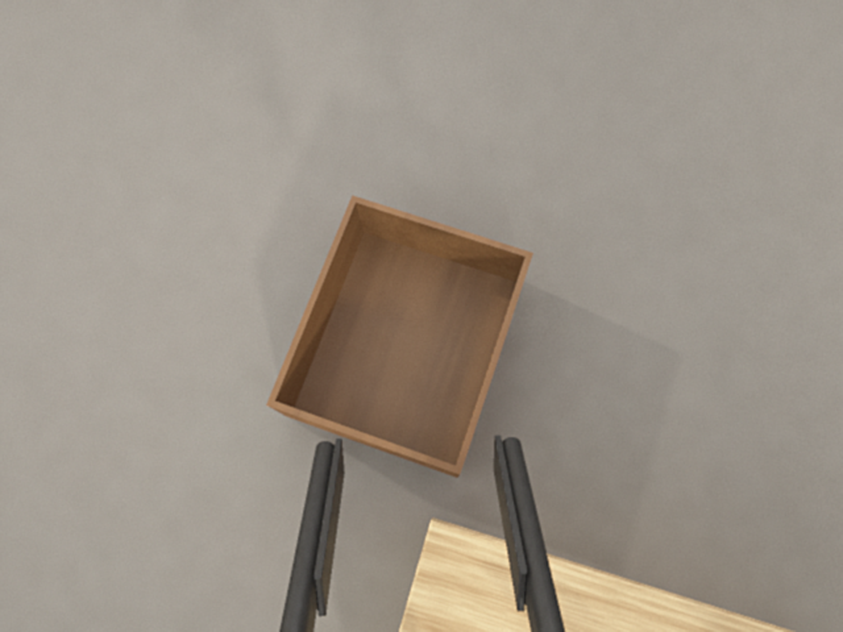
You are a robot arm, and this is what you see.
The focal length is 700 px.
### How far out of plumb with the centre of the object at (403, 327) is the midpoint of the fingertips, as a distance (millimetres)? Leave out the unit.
38

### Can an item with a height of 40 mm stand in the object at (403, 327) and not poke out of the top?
no

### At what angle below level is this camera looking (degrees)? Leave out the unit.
75

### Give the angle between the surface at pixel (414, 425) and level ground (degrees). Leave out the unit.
0

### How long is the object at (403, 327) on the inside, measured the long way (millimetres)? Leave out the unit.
63

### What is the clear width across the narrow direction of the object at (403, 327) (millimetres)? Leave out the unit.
53

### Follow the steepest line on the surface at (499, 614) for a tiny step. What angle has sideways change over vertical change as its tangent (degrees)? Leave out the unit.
90

